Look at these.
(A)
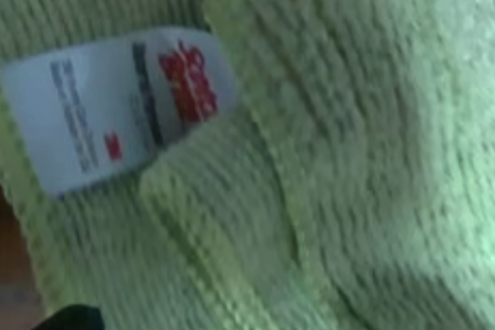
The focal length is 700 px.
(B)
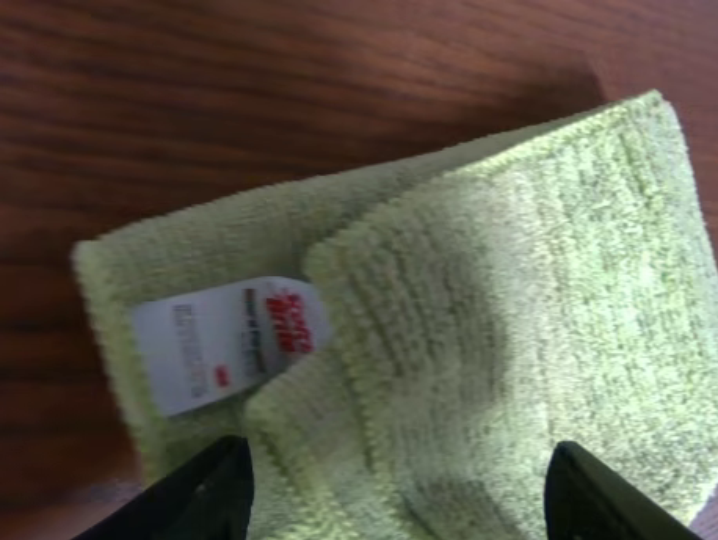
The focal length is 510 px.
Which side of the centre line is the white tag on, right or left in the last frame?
left
